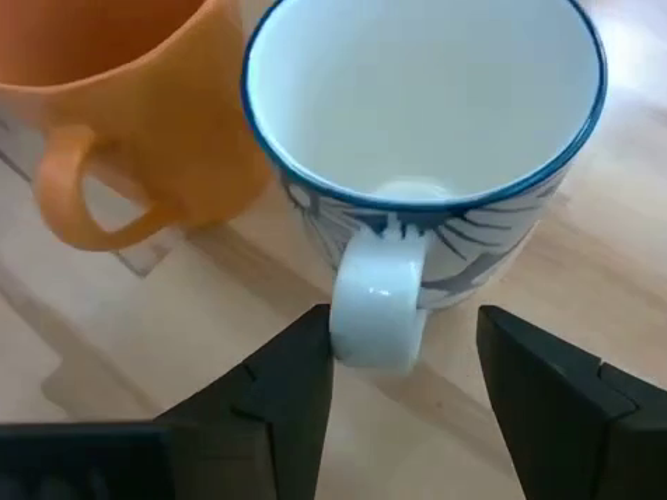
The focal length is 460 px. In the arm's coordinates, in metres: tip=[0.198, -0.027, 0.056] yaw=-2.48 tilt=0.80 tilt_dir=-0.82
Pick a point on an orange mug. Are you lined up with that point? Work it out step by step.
Orange mug: pixel (58, 42)
Spot straight below the gripper: (418, 323)
Error right in the image: about -0.133 m
Error up in the image: about 0.112 m
Image right, in the arm's axes = (cos(yaw), sin(yaw)) = (cos(-2.48), sin(-2.48)) = (-0.789, -0.614)
Image up, in the arm's axes = (-sin(yaw), cos(yaw)) = (0.614, -0.789)
Move = error right * image right + error up * image up = -0.133 * (-0.789, -0.614) + 0.112 * (0.614, -0.789) = (0.174, -0.007) m
Goal = tip + move = (0.198, -0.027) + (0.174, -0.007) = (0.372, -0.034) m
Distance to move = sqrt(0.174^2 + (-0.007)^2) = 0.174 m
Lined up (within 0.02 m)? 0.174 >= 0.02, so no
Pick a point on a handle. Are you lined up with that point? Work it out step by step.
Handle: pixel (379, 320)
Spot straight below the gripper: (418, 323)
Error right in the image: about -0.008 m
Error up in the image: about -0.004 m
Image right, in the arm's axes = (cos(yaw), sin(yaw)) = (cos(-2.48), sin(-2.48)) = (-0.789, -0.614)
Image up, in the arm's axes = (-sin(yaw), cos(yaw)) = (0.614, -0.789)
Move = error right * image right + error up * image up = -0.008 * (-0.789, -0.614) + (-0.004) * (0.614, -0.789) = (0.004, 0.008) m
Goal = tip + move = (0.198, -0.027) + (0.004, 0.008) = (0.202, -0.019) m
Distance to move = sqrt(0.004^2 + 0.008^2) = 0.009 m
Lined up (within 0.02 m)? 0.009 < 0.02, so yes
